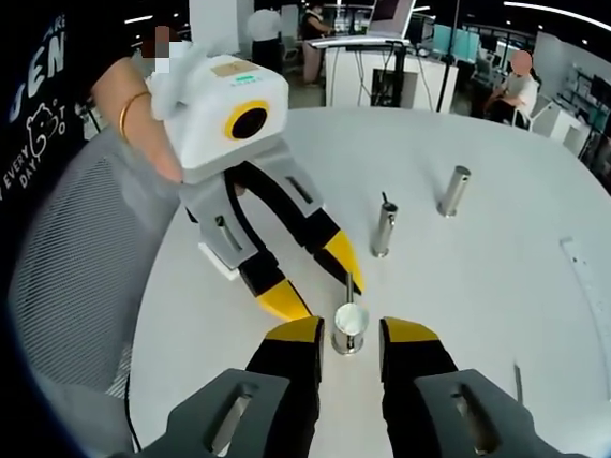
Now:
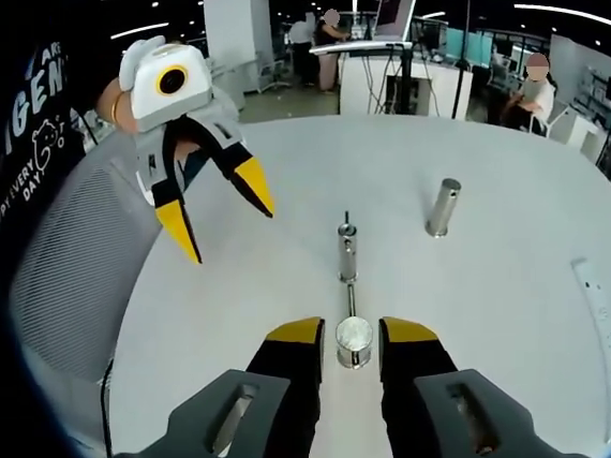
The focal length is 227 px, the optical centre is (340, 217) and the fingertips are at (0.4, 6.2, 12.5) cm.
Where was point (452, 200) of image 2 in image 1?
[463, 184]
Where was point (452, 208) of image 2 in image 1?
[462, 191]
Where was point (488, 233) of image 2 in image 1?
[489, 214]
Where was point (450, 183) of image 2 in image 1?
[461, 170]
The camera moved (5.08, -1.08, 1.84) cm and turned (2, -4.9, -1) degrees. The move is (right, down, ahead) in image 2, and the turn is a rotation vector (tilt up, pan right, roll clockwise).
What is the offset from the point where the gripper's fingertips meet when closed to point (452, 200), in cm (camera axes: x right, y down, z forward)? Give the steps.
Same point in image 1: (463, 184)
Lens distortion: too large to triangulate
Estimated depth: about 19.8 cm
Right of the camera: about 10.7 cm
Down from the camera: about -1.7 cm
Offset = (right, down, depth) - fingertips = (10.7, -1.7, 19.8) - (0.4, 6.2, 12.5) = (10.3, -7.9, 7.3) cm
If I closed now, would that point be between the fingertips? no
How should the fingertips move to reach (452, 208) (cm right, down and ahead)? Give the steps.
Same point in image 1: (462, 191)
Lens distortion: too large to triangulate
Estimated depth: about 20.8 cm
Right of the camera: about 11.3 cm
Down from the camera: about -0.9 cm
Offset = (right, down, depth) - fingertips = (11.3, -0.9, 20.8) - (0.4, 6.2, 12.5) = (10.9, -7.1, 8.3) cm
If I closed now, would that point be between the fingertips? no
